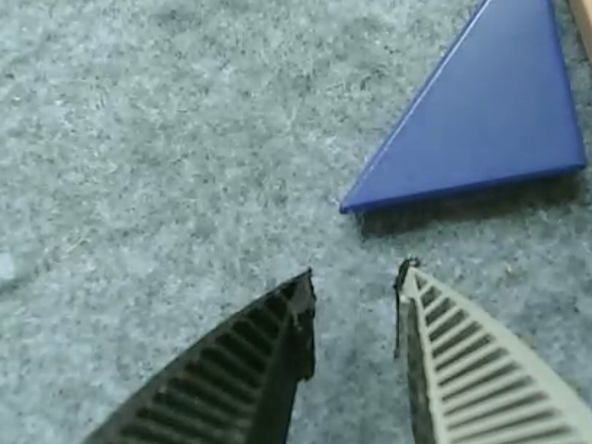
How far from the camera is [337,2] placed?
13.9 cm

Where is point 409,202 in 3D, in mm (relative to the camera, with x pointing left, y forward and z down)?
(-24, 134, -4)

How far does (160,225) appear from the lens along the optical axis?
14.6 centimetres

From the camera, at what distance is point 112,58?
0.150 metres

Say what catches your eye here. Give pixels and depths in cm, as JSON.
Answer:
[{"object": "dark blue triangle", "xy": [488, 109], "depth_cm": 12.2}]

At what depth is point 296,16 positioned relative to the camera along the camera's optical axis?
5.55 inches

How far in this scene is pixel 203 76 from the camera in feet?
0.476

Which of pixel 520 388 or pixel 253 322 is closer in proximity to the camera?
pixel 520 388

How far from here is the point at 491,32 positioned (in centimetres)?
12.3

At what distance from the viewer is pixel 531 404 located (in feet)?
0.281

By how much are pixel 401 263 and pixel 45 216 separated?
0.080 meters

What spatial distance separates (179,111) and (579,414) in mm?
101

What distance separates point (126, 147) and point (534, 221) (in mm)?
89

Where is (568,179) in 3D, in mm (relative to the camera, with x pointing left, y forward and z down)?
(-54, 127, -9)

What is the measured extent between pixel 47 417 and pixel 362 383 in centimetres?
7.0

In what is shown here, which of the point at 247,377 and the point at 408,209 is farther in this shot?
the point at 408,209

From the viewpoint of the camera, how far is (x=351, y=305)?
0.136m

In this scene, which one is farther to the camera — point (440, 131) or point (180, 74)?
point (180, 74)
